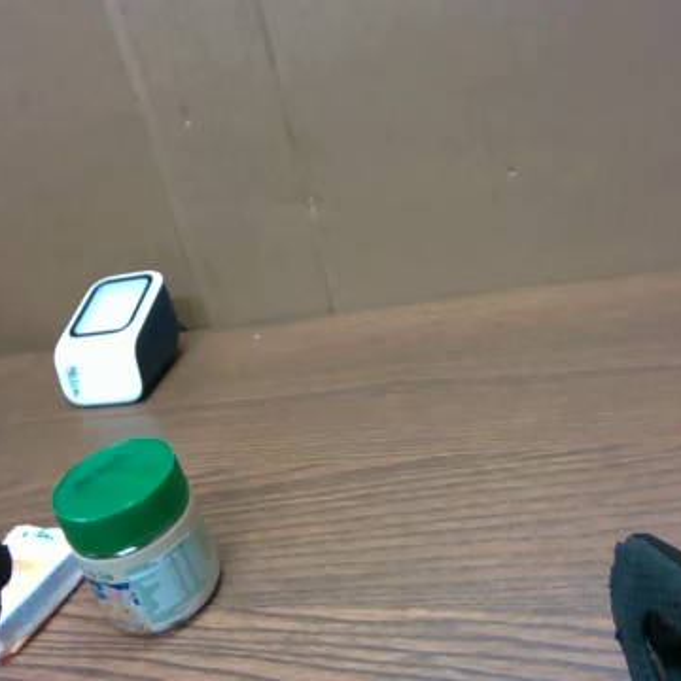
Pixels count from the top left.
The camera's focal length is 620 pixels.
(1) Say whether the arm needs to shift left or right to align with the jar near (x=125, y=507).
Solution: left
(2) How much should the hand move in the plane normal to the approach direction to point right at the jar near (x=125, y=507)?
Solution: 9.3 centimetres left, 12.4 centimetres down
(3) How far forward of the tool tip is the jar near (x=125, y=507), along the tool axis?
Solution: 15.9 centimetres
